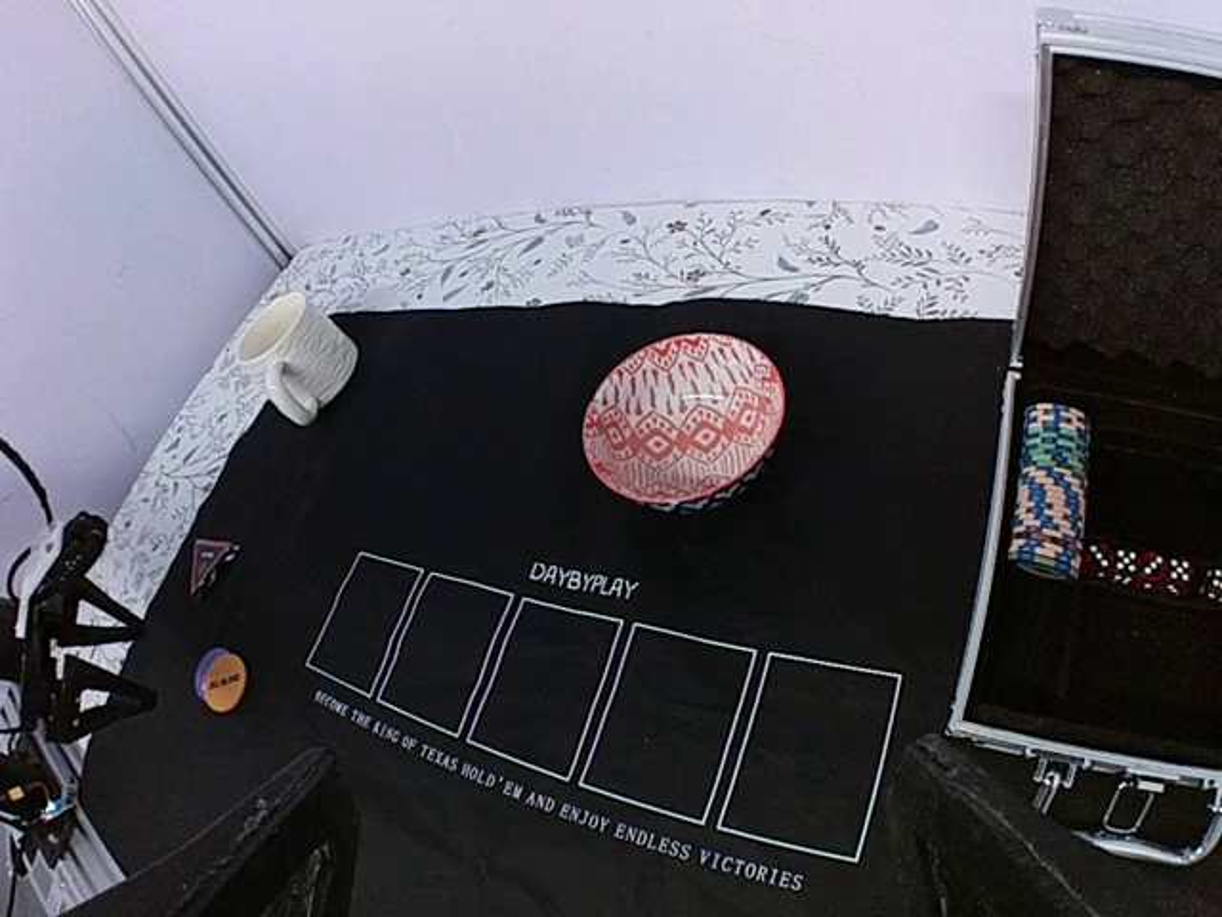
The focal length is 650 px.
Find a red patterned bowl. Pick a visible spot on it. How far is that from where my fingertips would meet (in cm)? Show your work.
Where the fingertips would meet: at (623, 788), depth ≈ 9.3 cm
Red patterned bowl: at (680, 428), depth ≈ 40.9 cm
Forward = object depth - fingertip depth = 40.9 - 9.3 = 31.6 cm
Right of the fingertips ≈ 4.0 cm
Down from the fingertips ≈ -6.9 cm
Straight-line distance = sqrt(forward^2 + right^2 + down^2) = sqrt(31.6^2 + 4.0^2 + (-6.9)^2) = 32.6 cm
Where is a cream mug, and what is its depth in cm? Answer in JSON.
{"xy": [294, 352], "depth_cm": 53.6}
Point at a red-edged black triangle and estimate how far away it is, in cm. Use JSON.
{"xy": [210, 553], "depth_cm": 52.5}
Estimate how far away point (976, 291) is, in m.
0.403
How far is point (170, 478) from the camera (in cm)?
63.4
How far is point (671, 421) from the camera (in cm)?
41.2
